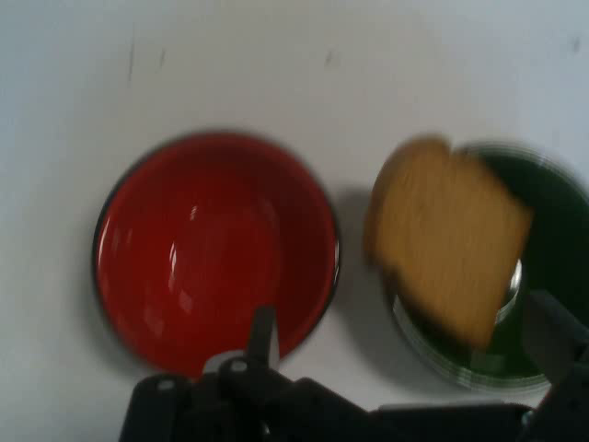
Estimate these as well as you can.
When you look at this photo, can you tell me which of the two, the spot at pixel <424, 169> or the spot at pixel <423, 94>, is positioned farther away from the camera that took it? Format: JSON

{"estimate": "spot at pixel <423, 94>"}

i need the depth for the spot at pixel <258, 119>
In cm, please. Format: JSON

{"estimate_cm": 41.9}

Give me the direct distance from the spot at pixel <110, 400> to the spot at pixel <260, 232>. In cm, please. Format: JSON

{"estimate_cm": 15.1}

